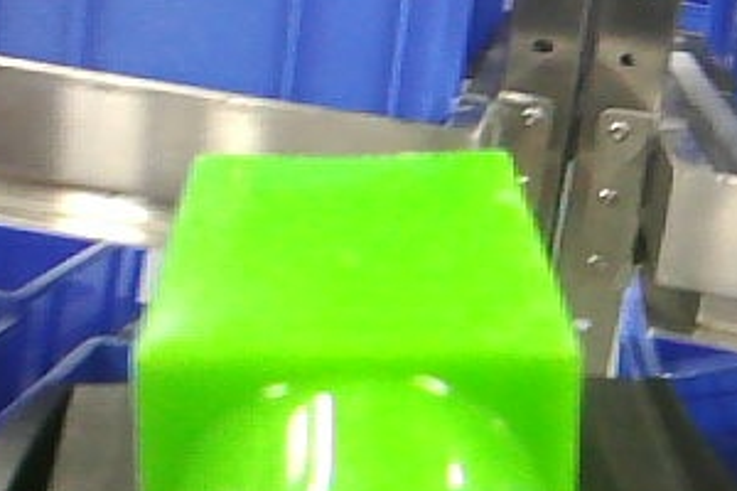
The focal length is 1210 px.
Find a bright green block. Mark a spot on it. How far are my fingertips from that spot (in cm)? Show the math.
Where the fingertips would meet: at (330, 420), depth ~ 12.0 cm
Bright green block: at (357, 354), depth ~ 8.2 cm
Ahead = object depth - fingertip depth = 8.2 - 12.0 = -3.8 cm
Right of the fingertips ~ 0.2 cm
Down from the fingertips ~ -1.4 cm
Total distance = sqrt(ahead**2 + right**2 + down**2) = sqrt((-3.8)**2 + 0.2**2 + (-1.4)**2) = 4.1 cm
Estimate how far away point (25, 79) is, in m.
0.72
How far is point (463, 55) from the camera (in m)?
0.81
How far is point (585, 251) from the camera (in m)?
0.77
